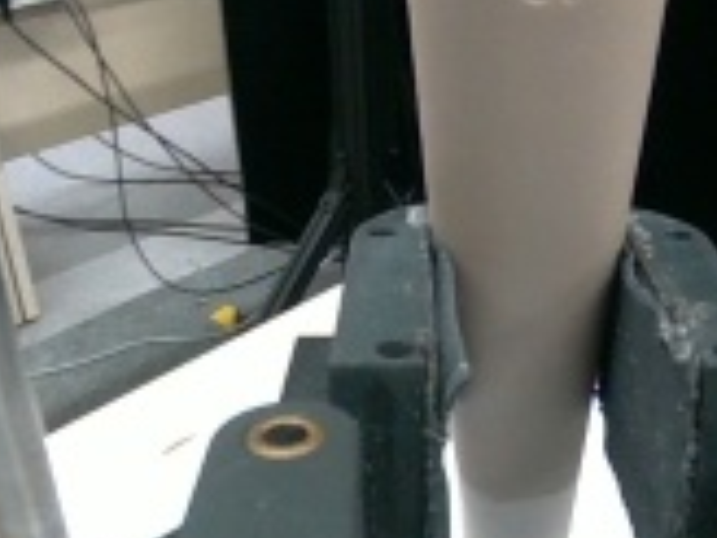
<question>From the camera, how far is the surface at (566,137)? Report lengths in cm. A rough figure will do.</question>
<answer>8 cm</answer>
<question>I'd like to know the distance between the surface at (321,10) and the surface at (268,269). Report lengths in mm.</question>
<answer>598 mm</answer>
